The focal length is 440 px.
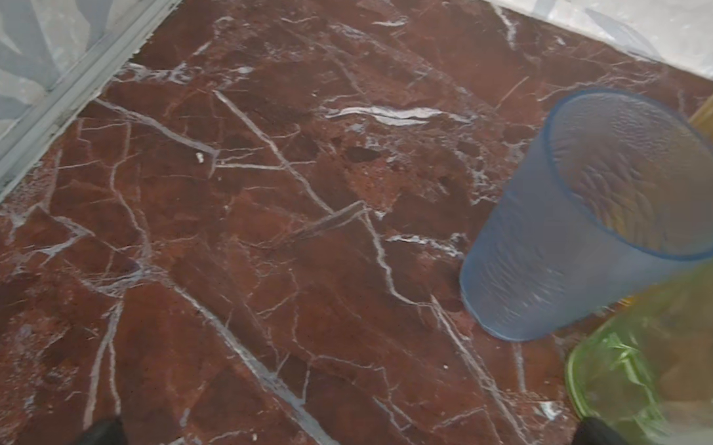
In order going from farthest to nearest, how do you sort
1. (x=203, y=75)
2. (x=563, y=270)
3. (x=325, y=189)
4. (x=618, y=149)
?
(x=203, y=75), (x=325, y=189), (x=618, y=149), (x=563, y=270)

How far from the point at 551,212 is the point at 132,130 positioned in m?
0.291

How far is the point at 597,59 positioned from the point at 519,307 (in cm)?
31.4

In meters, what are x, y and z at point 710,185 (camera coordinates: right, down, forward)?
(0.153, -0.016, 0.193)

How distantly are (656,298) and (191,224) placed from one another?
26.6cm

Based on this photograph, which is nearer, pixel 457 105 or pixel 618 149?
pixel 618 149

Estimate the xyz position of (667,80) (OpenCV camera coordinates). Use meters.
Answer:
(0.309, -0.133, 0.436)

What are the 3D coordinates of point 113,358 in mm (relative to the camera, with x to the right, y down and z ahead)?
(-138, 71, 253)

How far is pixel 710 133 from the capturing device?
21.1cm

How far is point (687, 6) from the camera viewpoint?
43.7 centimetres

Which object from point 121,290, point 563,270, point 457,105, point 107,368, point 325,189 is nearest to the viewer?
point 563,270

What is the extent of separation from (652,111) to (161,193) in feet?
0.960

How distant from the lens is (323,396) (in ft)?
0.854

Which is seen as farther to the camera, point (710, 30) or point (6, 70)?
point (710, 30)

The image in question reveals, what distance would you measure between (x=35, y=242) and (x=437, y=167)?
280 millimetres

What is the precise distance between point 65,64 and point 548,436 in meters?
0.473

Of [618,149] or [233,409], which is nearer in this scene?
[618,149]

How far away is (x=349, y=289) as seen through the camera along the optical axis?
0.292m

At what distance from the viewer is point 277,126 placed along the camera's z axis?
1.127 ft

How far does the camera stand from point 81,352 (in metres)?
0.252

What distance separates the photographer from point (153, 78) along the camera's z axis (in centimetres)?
34.8

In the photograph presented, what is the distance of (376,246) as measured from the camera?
1.013 feet

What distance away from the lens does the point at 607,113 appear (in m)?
0.215
